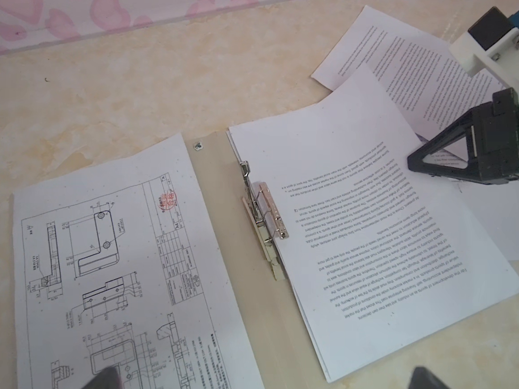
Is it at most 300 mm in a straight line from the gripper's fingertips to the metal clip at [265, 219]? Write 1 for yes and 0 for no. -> 1
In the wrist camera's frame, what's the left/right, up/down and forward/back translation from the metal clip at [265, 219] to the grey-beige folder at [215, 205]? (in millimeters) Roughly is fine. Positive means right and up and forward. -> (-58, 15, 16)
